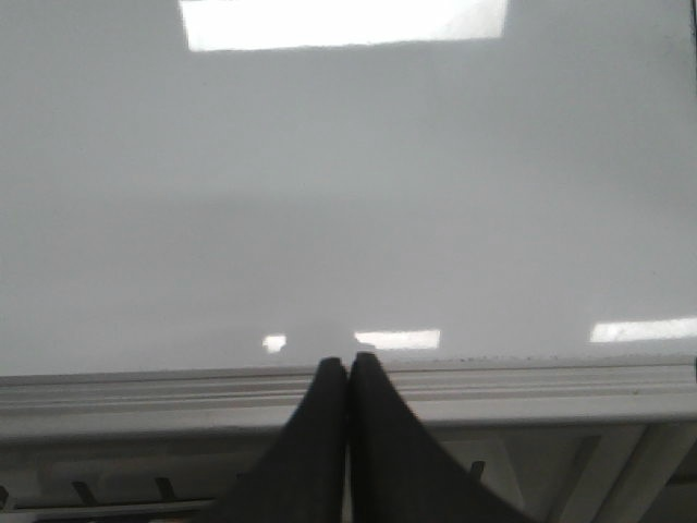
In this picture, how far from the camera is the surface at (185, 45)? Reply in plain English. The surface at (185, 45) sits about 17.8 centimetres away.
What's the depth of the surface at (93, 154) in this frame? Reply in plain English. Somewhere near 17.4 centimetres.
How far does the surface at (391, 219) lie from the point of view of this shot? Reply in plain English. Maybe 17.9 centimetres.
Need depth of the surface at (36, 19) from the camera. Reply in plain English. 17.4 centimetres.
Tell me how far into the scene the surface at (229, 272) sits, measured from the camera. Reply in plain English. Looks like 17.5 centimetres.
